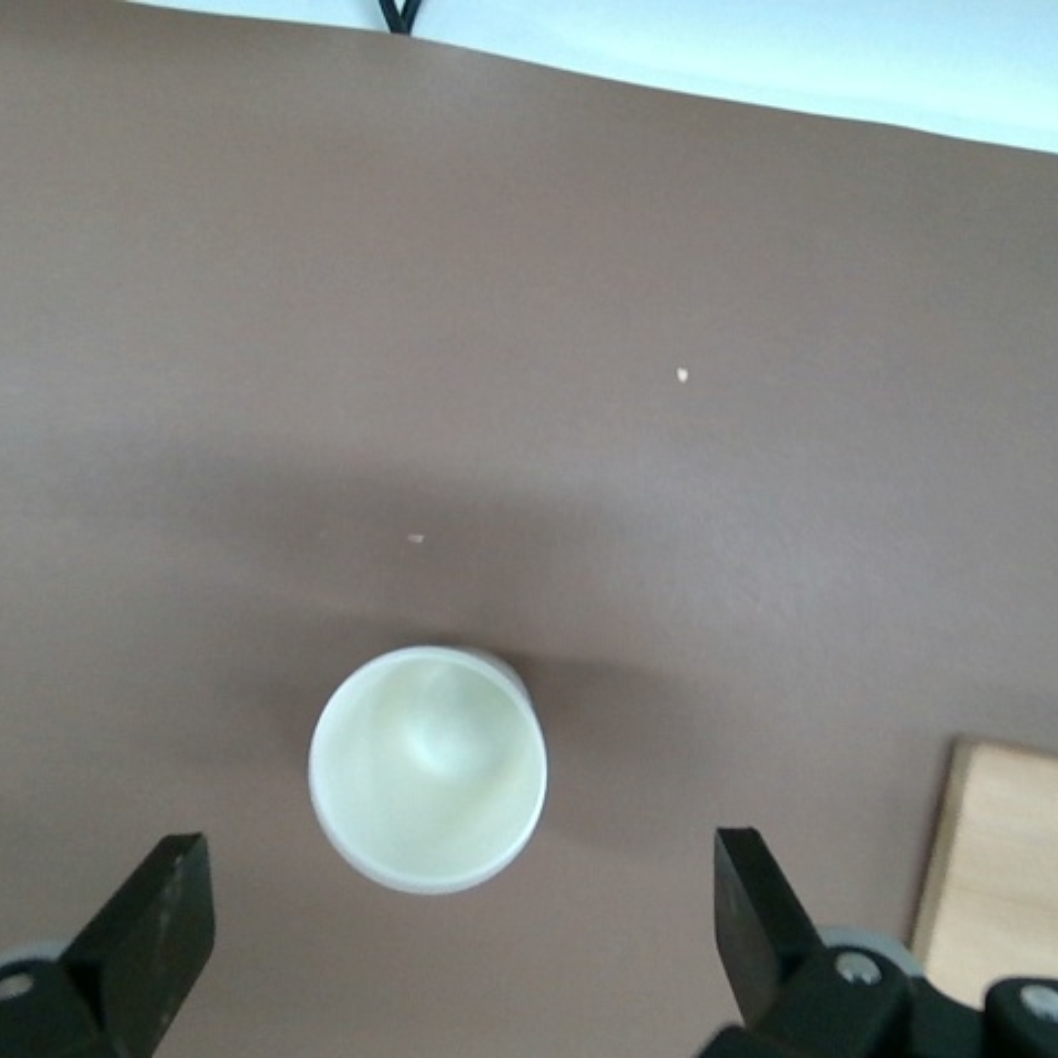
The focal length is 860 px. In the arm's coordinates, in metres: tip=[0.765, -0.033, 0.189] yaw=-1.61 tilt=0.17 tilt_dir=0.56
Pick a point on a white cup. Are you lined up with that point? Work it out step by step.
White cup: at (428, 761)
Going straight down, the gripper lands at: (521, 714)
Offset right in the image ≈ -0.042 m
Offset up in the image ≈ -0.029 m
Image right, in the arm's axes = (cos(yaw), sin(yaw)) = (cos(-1.61), sin(-1.61)) = (-0.039, -0.999)
Image up, in the arm's axes = (-sin(yaw), cos(yaw)) = (0.999, -0.039)
Move = offset right × image right + offset up × image up = -0.042 × (-0.039, -0.999) + (-0.029) × (0.999, -0.039) = (-0.027, 0.043) m
Target = tip + move = (0.765, -0.033) + (-0.027, 0.043) = (0.738, 0.010) m
Length of the move = √((-0.027)² + 0.043²) = 0.051 m
Lined up (within 0.02 m)? 0.051 ≥ 0.02, so no
